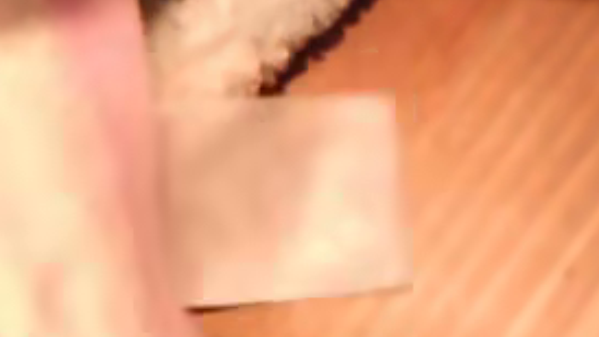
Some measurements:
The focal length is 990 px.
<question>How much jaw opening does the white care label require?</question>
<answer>Roughly 3.3 centimeters.</answer>
